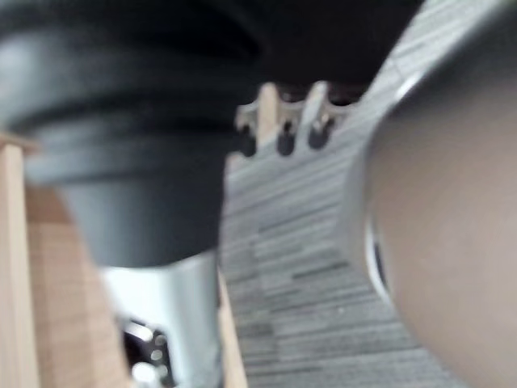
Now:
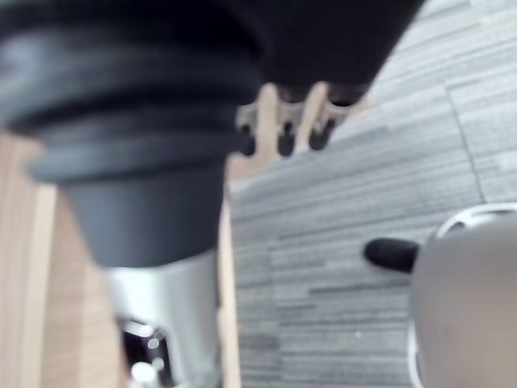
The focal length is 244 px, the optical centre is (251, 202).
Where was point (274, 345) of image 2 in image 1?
[268, 332]
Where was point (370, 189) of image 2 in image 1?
[335, 172]
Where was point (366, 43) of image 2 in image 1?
on the gripper
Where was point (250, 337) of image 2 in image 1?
[246, 327]
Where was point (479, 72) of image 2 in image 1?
[424, 39]
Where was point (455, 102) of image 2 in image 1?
[403, 73]
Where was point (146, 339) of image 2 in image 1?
moved
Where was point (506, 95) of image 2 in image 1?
hidden
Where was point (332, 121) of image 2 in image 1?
on the gripper
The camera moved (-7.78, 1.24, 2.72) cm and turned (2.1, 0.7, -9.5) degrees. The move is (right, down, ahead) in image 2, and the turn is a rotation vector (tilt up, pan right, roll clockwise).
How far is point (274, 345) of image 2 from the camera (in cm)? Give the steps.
In image 1: (268, 332)
Lens distortion: small
With the camera's turn undone = (268, 332) rotated by (-2.1, -0.7, 9.5) degrees = (242, 344)
Disparity in x = 242 − 274 = -32 px
Pixels from centre = 242 − 251 = -9 px
Depth = (focal length × move right − pixels from centre × move ahead) ÷ disparity = (244 × (-7.78) − (-9) × 2.72) ÷ (-32) = (-1898.32 − (-24.48)) ÷ (-32) = -1873.84 ÷ (-32) = 58.6 cm
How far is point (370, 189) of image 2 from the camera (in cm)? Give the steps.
In image 1: (335, 172)
Lens distortion: small
With the camera's turn undone = (335, 172) rotated by (-2.1, -0.7, 9.5) degrees = (334, 195)
Disparity in x = 334 − 370 = -36 px
Pixels from centre = 334 − 251 = 83 px
Depth = (focal length × move right − pixels from centre × move ahead) ÷ disparity = (244 × (-7.78) − 83 × 2.72) ÷ (-36) = (-1898.32 − 225.76) ÷ (-36) = -2124.08 ÷ (-36) = 59.0 cm
